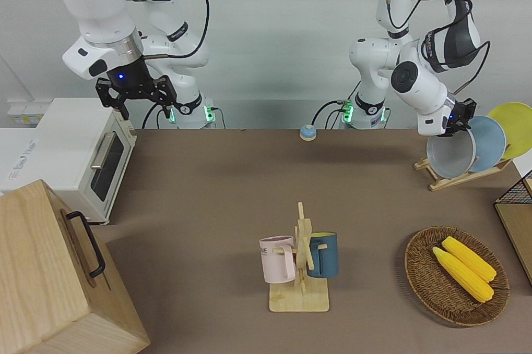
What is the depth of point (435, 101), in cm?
78.7
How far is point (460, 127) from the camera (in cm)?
93.7
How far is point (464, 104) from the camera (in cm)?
88.4
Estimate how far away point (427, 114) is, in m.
0.831
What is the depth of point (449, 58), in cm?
73.0
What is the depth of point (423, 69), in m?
0.733
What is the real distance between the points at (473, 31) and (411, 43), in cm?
13.8
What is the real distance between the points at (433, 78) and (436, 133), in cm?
14.4
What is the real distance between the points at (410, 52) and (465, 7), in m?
0.142
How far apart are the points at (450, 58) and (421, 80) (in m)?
0.083
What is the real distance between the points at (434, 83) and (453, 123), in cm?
20.3
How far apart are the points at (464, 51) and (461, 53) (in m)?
0.006
